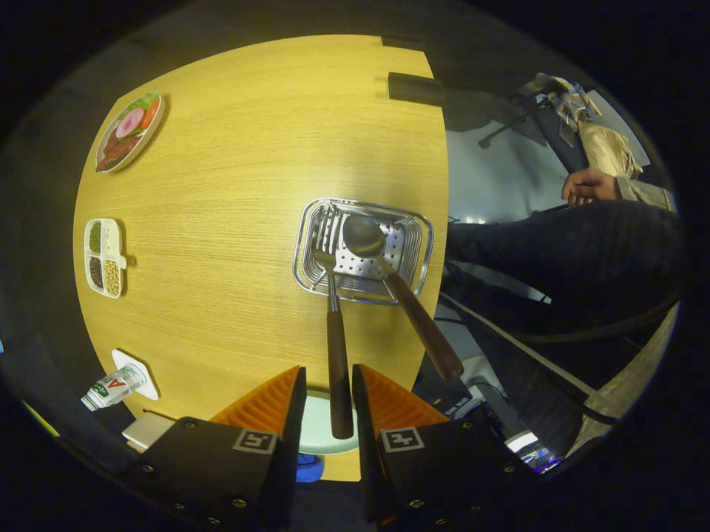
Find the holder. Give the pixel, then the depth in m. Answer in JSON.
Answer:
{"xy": [396, 241], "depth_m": 0.256}

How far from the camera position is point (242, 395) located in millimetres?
283

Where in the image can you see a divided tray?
[104, 256]

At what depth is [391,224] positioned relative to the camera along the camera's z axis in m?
0.253

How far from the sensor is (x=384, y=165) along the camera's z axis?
25.0cm

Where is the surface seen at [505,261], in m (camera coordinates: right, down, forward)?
(0.323, -0.013, 0.435)

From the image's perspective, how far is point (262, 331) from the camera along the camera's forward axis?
0.887 ft

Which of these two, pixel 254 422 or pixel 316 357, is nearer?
pixel 254 422

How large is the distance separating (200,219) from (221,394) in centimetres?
31.0

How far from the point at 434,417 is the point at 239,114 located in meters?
0.399

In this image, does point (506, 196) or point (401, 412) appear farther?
point (506, 196)

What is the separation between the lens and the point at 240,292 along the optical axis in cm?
26.3

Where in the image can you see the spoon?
[404, 295]

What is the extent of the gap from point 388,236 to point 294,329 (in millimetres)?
166

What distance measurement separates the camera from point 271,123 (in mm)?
236

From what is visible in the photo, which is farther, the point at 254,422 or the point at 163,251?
the point at 163,251

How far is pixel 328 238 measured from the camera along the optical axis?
0.814 ft

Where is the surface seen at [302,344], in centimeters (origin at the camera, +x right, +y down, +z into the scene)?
(-6.3, 11.2, 27.5)

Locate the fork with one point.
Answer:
(337, 347)

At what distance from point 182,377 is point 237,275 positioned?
9.85 inches

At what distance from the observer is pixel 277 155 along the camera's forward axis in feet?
0.797

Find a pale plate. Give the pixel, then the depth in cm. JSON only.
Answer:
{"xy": [315, 436], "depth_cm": 28.5}

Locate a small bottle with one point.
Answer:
[112, 387]
